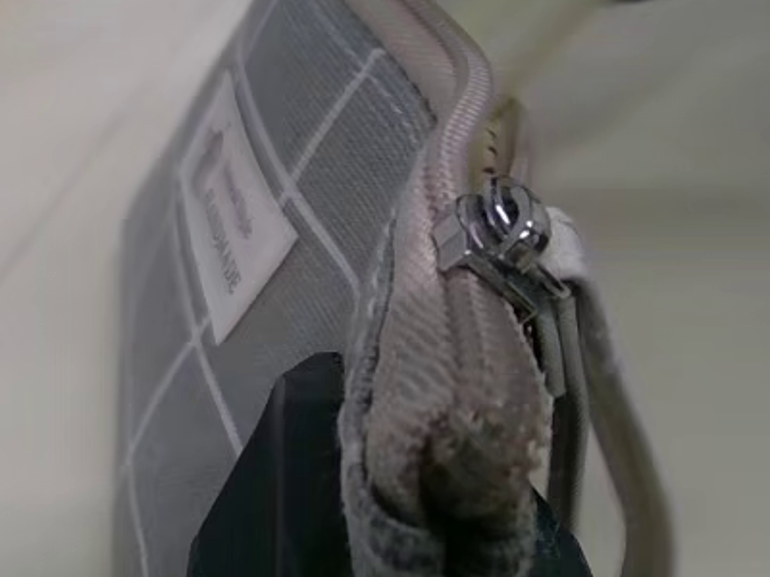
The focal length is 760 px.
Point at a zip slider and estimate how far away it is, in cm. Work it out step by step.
Location: (495, 233)
Edge pixels: (463, 196), (539, 307)
Size in pixels = sqrt((539 - 463)^2 + (307 - 196)^2) = 135 px
Physical size ≈ 1.3 cm
Distance from the camera = focal length * physical size / size in pixels = 760 * 1.3 / 135 = 7.3 cm
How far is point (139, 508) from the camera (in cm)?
15.4
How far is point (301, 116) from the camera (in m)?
0.128
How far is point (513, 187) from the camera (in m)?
0.071
